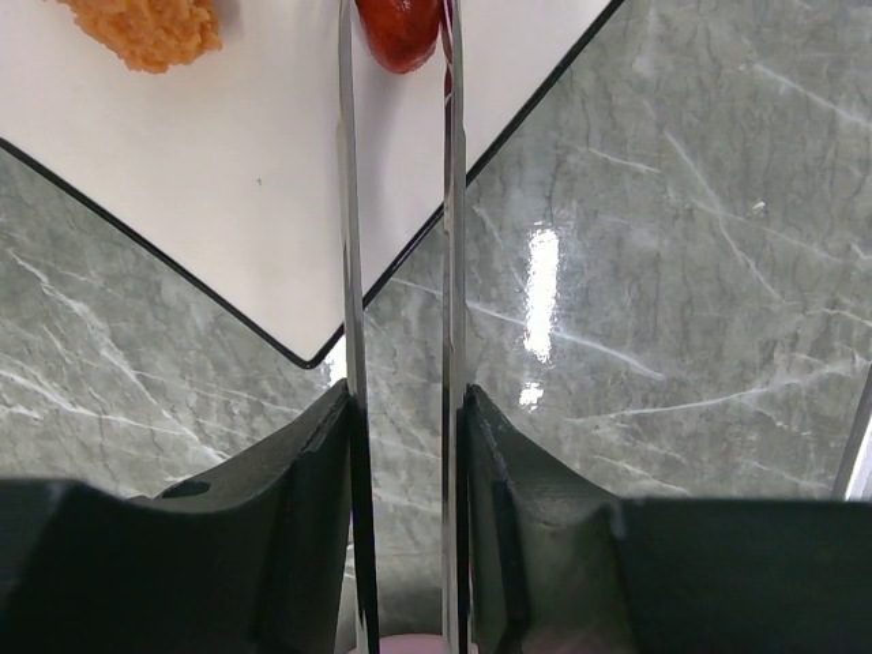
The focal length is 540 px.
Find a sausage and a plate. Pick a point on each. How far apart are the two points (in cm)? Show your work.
Sausage: at (401, 27), depth ≈ 16.0 cm
Plate: at (207, 157), depth ≈ 18.8 cm
Gap in the image plane ≈ 7.6 cm
Depth gap = 18.8 − 16.0 = 2.8 cm
Straight-line distance = √(gap in the image plane² + depth gap²) = √(7.6² + 2.8²) = 8.1 cm
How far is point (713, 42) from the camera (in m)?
0.199
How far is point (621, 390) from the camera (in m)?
0.249
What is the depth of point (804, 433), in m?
0.265
